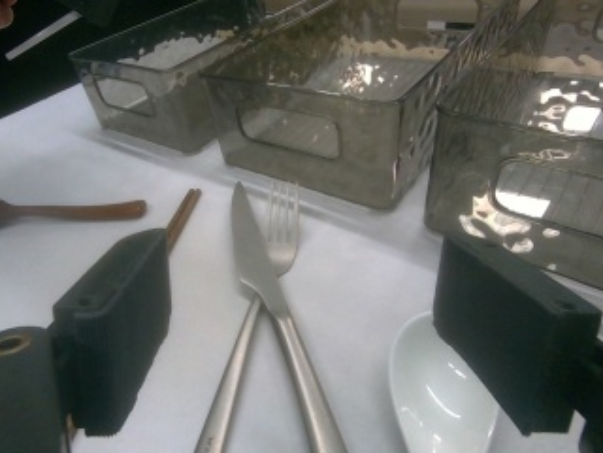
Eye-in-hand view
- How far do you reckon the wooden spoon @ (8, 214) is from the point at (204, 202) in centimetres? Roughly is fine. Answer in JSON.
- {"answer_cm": 16}
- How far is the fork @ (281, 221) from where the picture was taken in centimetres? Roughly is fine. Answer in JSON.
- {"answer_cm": 28}
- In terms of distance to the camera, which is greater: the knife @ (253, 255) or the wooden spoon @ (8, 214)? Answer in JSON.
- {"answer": "wooden spoon"}
